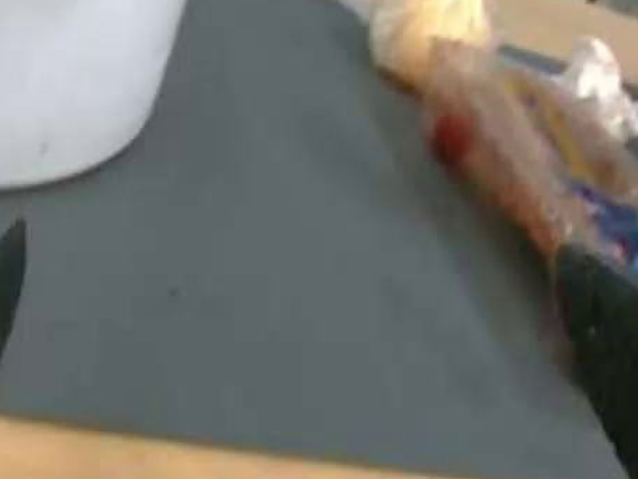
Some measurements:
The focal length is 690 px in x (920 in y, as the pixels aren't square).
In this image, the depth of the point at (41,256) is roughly 237mm.
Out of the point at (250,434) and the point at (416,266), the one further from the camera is the point at (416,266).
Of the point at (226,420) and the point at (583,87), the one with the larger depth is the point at (583,87).
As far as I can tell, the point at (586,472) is 267mm from the camera.
